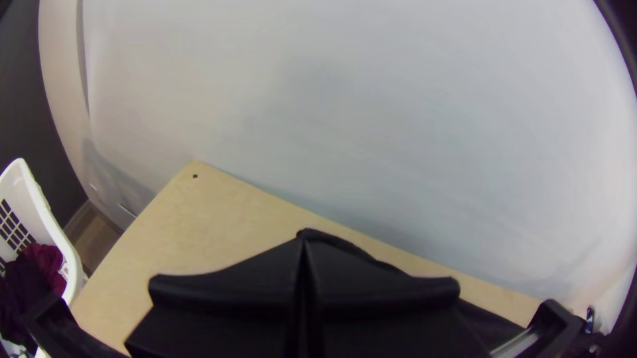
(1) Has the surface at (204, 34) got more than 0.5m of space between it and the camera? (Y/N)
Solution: N
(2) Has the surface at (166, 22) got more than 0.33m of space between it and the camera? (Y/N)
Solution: N
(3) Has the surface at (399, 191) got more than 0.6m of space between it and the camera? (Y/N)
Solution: N
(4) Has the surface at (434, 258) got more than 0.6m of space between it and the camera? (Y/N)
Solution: N
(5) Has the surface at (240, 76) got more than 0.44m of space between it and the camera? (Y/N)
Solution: N
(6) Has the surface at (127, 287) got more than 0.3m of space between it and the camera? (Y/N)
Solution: N
